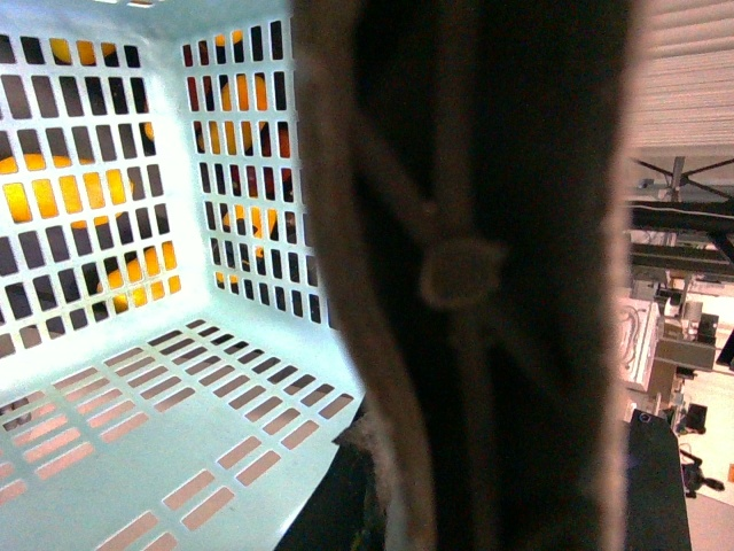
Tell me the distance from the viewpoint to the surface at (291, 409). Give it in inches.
10.7 inches
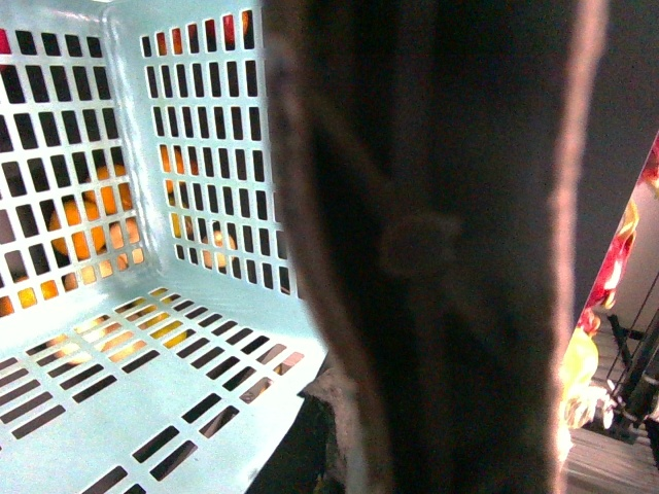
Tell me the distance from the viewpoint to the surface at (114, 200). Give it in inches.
11.6 inches
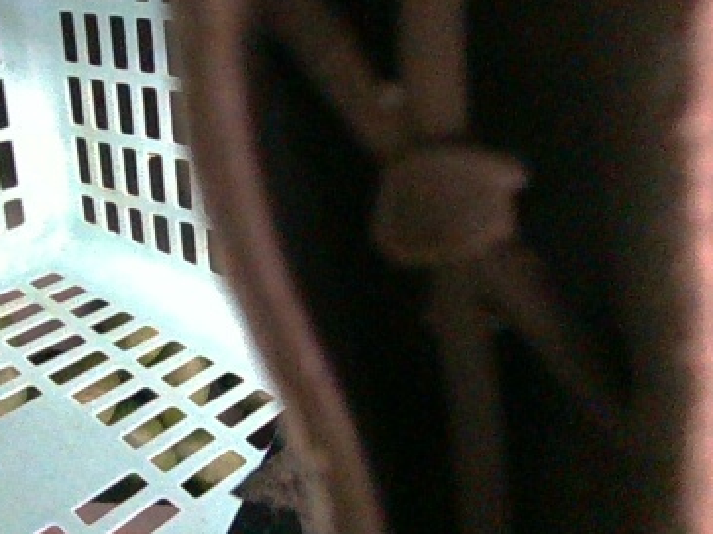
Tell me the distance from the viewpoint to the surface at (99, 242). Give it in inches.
13.1 inches
